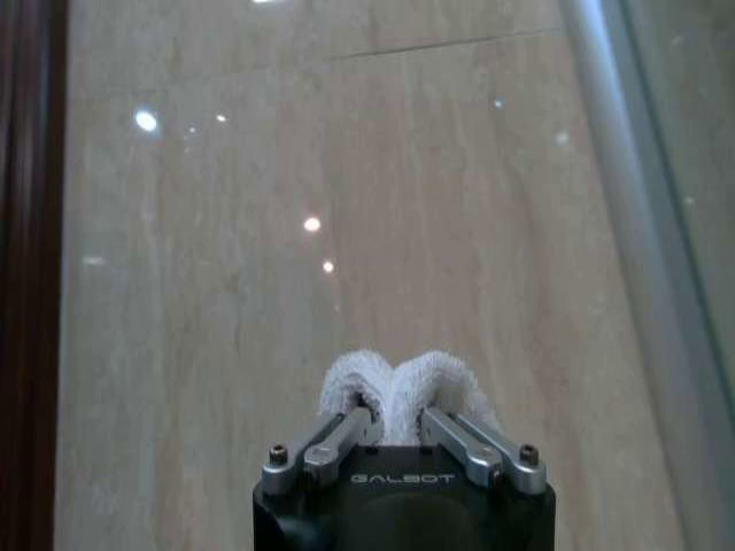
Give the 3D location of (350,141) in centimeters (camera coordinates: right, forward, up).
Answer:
(-2.3, 34.8, 10.1)

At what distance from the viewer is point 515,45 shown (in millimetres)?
363

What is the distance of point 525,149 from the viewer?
345 mm

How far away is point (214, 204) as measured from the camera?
0.335 metres

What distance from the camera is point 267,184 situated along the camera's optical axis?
1.113 feet

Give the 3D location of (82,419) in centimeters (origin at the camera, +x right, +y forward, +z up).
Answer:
(-24.3, 30.5, -8.3)

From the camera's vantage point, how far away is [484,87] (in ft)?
1.168

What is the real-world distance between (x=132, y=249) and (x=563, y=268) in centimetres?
38.0

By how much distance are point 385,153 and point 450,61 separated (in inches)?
3.81

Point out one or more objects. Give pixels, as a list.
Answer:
- towel (397, 383)

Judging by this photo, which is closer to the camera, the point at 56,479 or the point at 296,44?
the point at 56,479

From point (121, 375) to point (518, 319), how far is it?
339mm

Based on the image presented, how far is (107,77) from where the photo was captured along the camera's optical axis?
1.161 feet

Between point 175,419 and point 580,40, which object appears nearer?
point 175,419

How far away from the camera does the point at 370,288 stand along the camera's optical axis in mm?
325

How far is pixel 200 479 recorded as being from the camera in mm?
299

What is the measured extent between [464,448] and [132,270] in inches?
12.45
